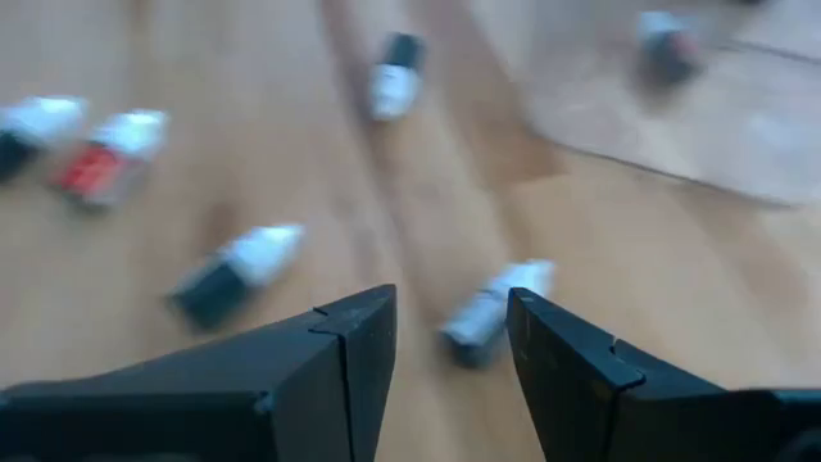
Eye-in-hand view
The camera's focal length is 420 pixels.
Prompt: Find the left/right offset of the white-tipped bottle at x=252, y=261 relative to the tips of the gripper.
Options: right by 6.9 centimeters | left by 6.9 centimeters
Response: left by 6.9 centimeters

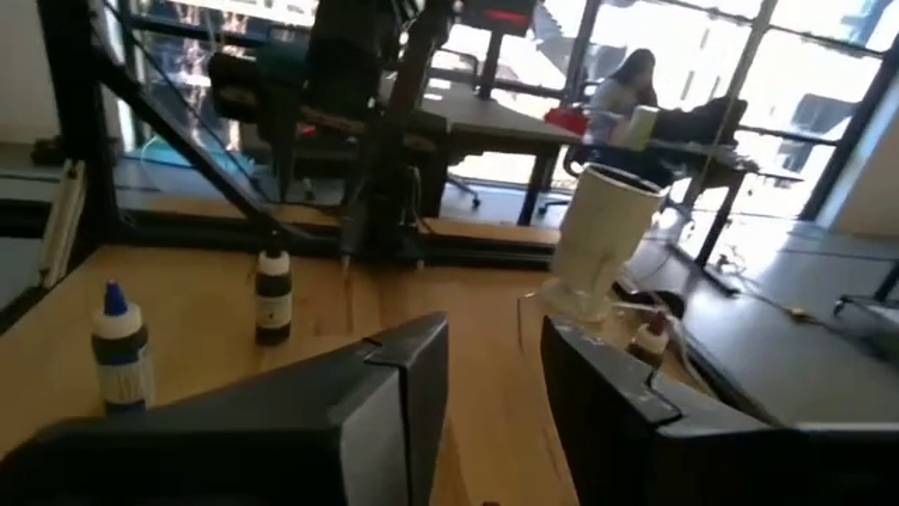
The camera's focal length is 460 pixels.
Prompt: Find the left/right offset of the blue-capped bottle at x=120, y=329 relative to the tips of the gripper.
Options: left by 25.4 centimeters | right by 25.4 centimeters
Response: left by 25.4 centimeters

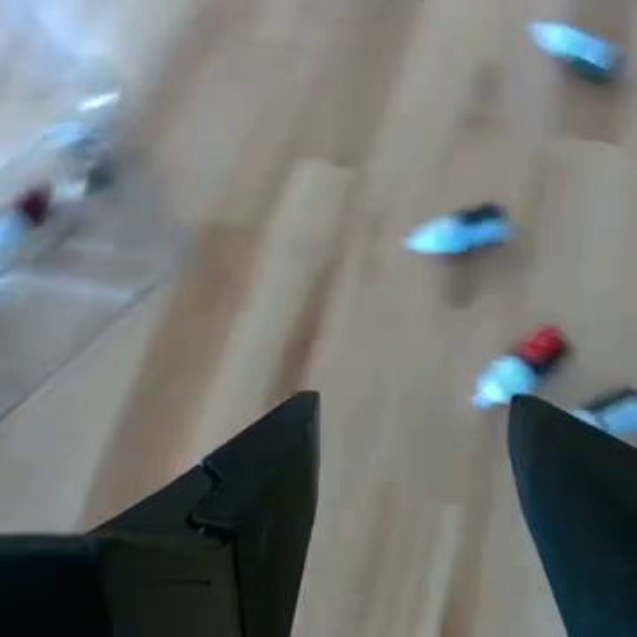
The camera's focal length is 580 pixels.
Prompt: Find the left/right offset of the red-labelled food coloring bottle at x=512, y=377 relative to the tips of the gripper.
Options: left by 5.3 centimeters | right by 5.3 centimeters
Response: right by 5.3 centimeters

